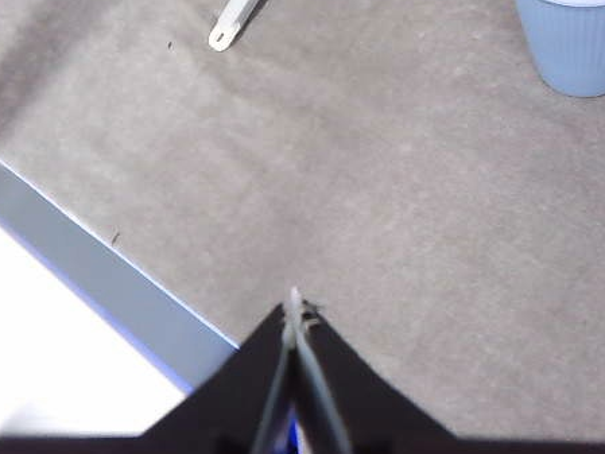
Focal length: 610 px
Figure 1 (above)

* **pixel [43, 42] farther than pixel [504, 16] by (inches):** 6
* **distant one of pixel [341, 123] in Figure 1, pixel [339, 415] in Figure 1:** pixel [341, 123] in Figure 1
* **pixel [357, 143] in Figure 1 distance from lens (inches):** 15
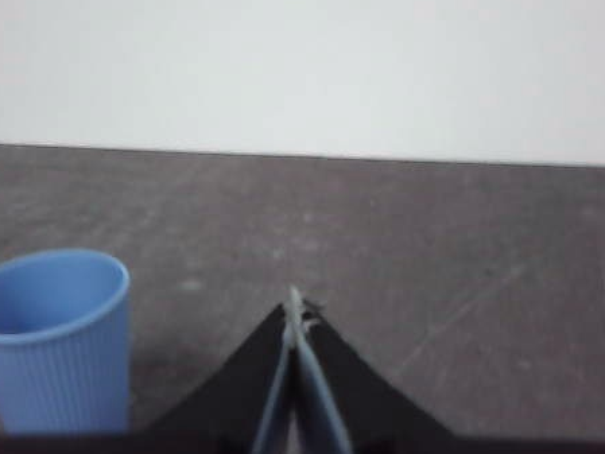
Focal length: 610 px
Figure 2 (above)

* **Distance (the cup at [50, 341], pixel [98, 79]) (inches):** 22
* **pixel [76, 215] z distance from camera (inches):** 25
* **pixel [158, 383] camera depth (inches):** 16
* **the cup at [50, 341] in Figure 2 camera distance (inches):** 11
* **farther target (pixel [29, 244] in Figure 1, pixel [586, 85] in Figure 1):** pixel [29, 244] in Figure 1
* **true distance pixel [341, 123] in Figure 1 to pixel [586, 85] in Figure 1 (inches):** 6
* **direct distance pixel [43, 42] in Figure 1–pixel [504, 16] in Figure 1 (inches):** 15
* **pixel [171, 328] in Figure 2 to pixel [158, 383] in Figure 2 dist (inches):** 2
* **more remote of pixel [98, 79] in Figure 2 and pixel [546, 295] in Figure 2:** pixel [98, 79] in Figure 2
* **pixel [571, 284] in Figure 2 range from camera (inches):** 20
